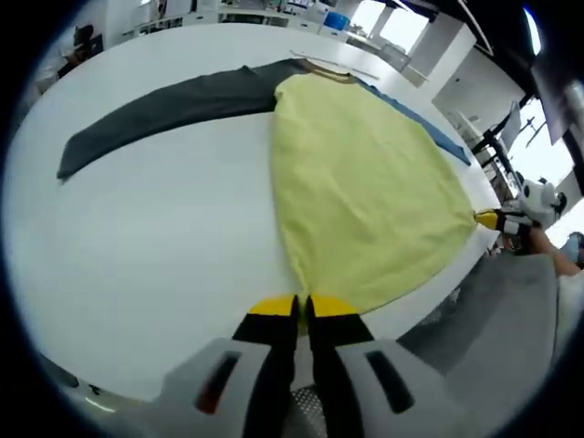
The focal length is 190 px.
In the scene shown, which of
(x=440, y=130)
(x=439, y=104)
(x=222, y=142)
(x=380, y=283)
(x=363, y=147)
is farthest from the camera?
(x=439, y=104)

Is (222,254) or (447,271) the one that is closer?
(222,254)

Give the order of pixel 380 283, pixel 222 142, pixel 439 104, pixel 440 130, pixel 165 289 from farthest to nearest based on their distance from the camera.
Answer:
pixel 439 104
pixel 440 130
pixel 222 142
pixel 380 283
pixel 165 289

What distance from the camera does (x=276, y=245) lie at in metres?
0.14

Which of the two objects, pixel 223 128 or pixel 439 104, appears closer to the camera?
pixel 223 128

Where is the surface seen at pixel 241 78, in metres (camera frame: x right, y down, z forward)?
(-0.093, -0.213, 0.238)

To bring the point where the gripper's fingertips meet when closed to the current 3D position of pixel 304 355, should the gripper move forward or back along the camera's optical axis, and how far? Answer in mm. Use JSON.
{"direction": "back", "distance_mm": 19}

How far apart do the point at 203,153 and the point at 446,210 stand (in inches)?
12.90

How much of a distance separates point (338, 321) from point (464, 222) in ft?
0.99

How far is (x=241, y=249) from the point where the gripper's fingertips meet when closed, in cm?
4.6

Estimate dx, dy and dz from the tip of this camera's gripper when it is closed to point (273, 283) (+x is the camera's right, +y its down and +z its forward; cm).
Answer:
(-1.6, -0.2, 0.0)

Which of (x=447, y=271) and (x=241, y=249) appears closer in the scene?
(x=241, y=249)

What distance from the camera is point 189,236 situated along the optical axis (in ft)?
0.40

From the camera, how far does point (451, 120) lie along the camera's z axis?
2008 millimetres

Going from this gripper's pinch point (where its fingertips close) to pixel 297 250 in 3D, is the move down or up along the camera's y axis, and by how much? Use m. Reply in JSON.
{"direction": "up", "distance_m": 0.023}

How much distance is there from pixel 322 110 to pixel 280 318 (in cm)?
24.7

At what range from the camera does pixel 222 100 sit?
19.8cm

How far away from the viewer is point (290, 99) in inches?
8.61

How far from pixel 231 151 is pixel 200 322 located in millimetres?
146

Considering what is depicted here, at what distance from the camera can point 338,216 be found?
0.533 feet

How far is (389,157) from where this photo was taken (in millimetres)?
236

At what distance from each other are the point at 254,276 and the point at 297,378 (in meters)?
0.08

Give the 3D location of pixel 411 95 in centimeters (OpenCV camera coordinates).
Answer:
(43.1, -45.5, 54.7)

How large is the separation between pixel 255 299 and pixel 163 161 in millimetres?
143

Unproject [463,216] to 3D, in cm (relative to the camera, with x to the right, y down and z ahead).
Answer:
(27.3, 0.6, 23.7)

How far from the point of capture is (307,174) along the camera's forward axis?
17.1cm

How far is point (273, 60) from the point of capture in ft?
1.02
